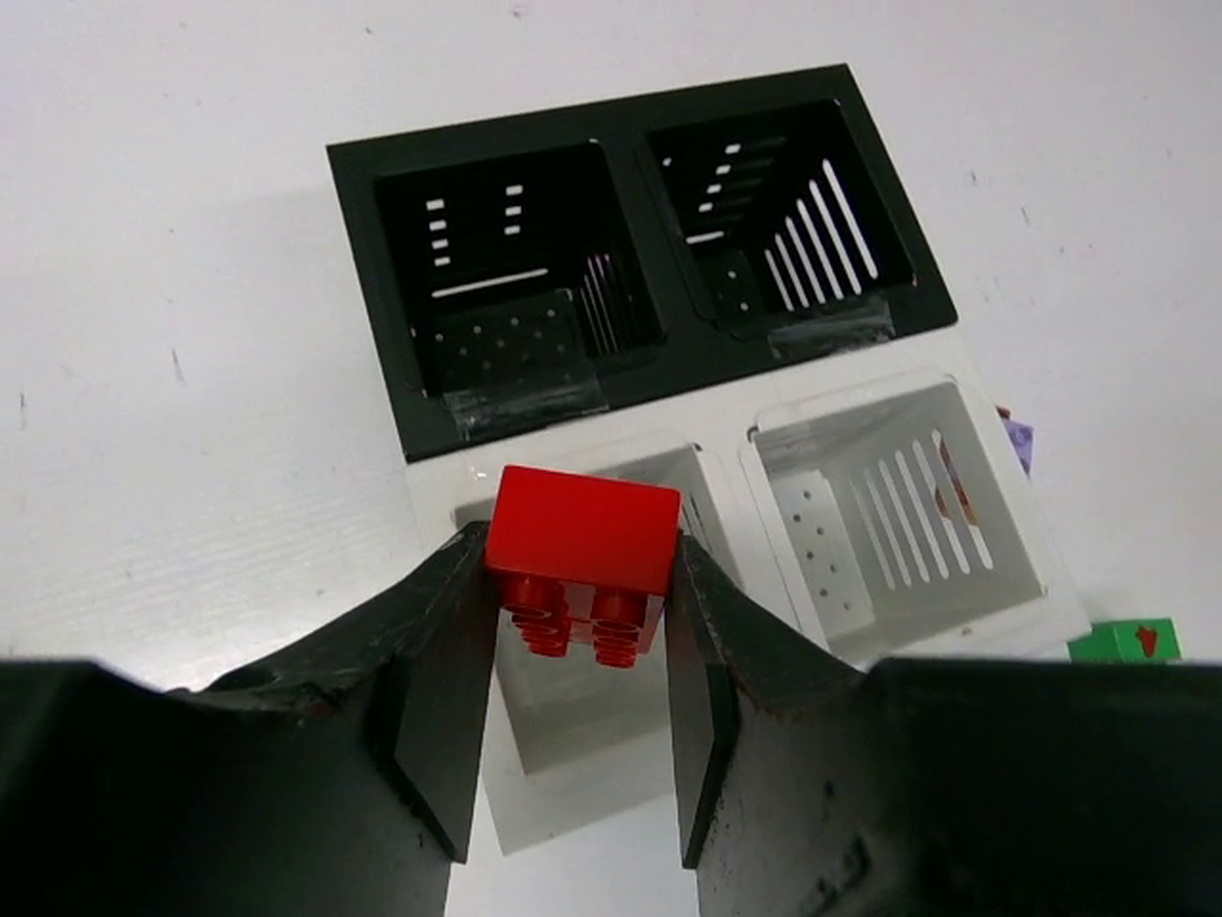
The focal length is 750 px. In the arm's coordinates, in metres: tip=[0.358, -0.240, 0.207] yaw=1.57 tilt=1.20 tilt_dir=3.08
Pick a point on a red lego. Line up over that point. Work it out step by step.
Red lego: pixel (579, 554)
Going straight down, the gripper lands at: (580, 549)
Offset right in the picture ≈ -0.003 m
Offset up in the picture ≈ -0.006 m
Picture right, in the arm's axes = (cos(yaw), sin(yaw)) = (cos(1.57), sin(1.57)) = (0.001, 1.000)
Picture up, in the arm's axes = (-sin(yaw), cos(yaw)) = (-1.000, 0.001)
Move = offset right * picture right + offset up * picture up = -0.003 * (0.001, 1.000) + (-0.006) * (-1.000, 0.001) = (0.006, -0.003) m
New position = tip + move = (0.358, -0.240) + (0.006, -0.003) = (0.364, -0.243) m
Distance to move = sqrt(0.006^2 + (-0.003)^2) = 0.007 m
Already lined up (within 0.02 m)? 0.007 < 0.02, so yes
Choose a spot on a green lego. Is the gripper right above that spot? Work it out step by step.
Green lego: pixel (1114, 640)
Going straight down, the gripper lands at: (580, 549)
Offset right in the picture ≈ 0.267 m
Offset up in the picture ≈ 0.001 m
Picture right, in the arm's axes = (cos(yaw), sin(yaw)) = (cos(1.57), sin(1.57)) = (0.001, 1.000)
Picture up, in the arm's axes = (-sin(yaw), cos(yaw)) = (-1.000, 0.001)
Move = offset right * picture right + offset up * picture up = 0.267 * (0.001, 1.000) + 0.001 * (-1.000, 0.001) = (-0.001, 0.267) m
New position = tip + move = (0.358, -0.240) + (-0.001, 0.267) = (0.357, 0.027) m
Distance to move = sqrt((-0.001)^2 + 0.267^2) = 0.267 m
Lined up (within 0.02 m)? 0.267 >= 0.02, so no
